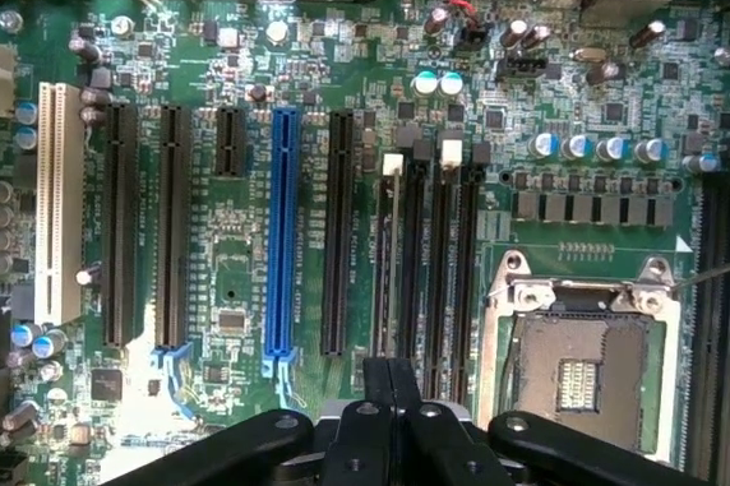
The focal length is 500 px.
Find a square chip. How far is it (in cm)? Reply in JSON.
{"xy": [107, 380], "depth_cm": 19.2}
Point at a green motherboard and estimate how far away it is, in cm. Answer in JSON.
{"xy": [331, 59], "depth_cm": 18.9}
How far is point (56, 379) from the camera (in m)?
0.19
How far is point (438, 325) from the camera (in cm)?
19.0
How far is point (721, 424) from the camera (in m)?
0.19
